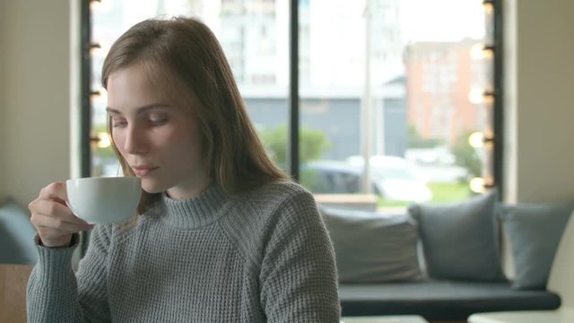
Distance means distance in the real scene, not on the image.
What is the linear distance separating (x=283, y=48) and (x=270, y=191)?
2.85 metres

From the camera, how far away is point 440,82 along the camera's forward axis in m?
3.91

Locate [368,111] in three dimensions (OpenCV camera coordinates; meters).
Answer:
(0.49, -0.30, 3.85)

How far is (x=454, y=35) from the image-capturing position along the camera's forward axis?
12.8ft

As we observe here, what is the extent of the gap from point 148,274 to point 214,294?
128 mm

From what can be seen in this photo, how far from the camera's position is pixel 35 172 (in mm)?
3490

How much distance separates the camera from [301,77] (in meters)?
3.78

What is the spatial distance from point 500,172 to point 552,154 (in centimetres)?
32

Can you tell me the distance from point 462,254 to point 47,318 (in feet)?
9.27

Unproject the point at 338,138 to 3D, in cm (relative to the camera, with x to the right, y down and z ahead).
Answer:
(31, -14, 384)

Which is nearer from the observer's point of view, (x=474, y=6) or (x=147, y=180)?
(x=147, y=180)

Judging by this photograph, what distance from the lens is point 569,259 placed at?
11.0ft

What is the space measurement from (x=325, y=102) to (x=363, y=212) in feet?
2.23

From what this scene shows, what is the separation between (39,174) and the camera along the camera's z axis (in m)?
3.50

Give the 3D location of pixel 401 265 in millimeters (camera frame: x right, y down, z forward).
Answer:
(619, 561, 3488)

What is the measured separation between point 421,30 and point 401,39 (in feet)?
0.44

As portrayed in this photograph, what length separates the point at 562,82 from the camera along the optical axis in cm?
366

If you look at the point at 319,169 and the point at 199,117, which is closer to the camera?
the point at 199,117

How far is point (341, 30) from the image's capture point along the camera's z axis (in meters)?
3.80

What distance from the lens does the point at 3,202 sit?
136 inches

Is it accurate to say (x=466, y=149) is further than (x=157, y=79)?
Yes
